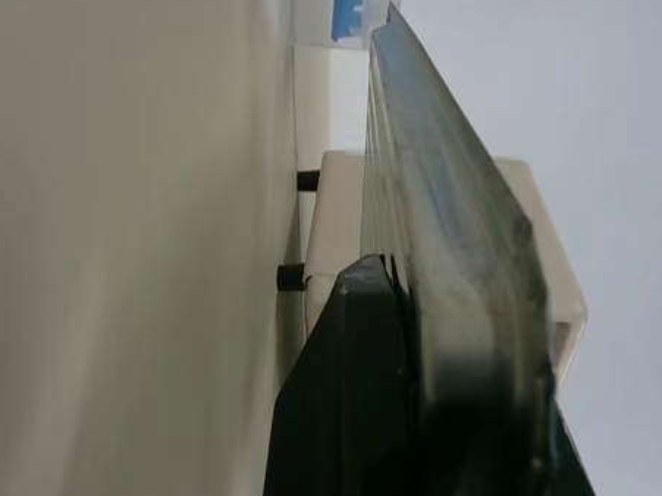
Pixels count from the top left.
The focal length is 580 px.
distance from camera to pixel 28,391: 0.055 m
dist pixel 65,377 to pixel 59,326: 0.008 m
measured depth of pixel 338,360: 0.066 m
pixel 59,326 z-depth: 0.063 m
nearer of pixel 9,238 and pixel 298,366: pixel 9,238
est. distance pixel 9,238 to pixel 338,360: 0.035 m
